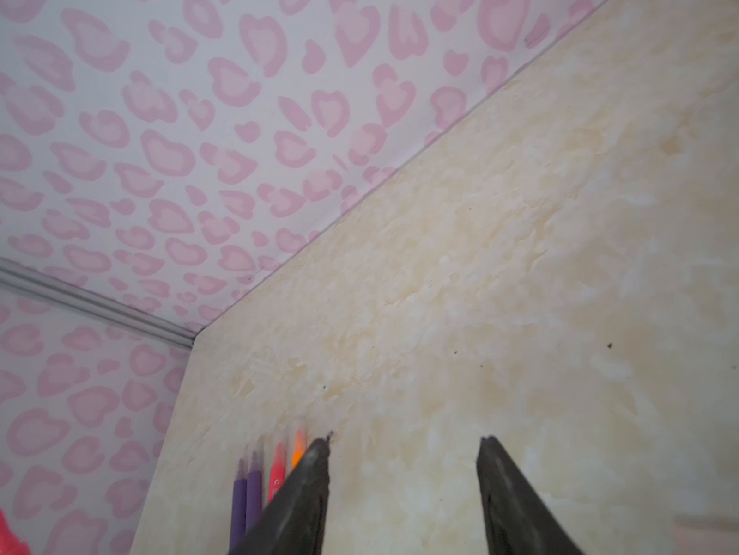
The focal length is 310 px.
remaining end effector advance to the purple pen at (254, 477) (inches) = 7.0
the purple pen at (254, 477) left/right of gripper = left
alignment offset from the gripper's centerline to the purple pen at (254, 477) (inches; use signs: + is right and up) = [-7.0, -11.3]
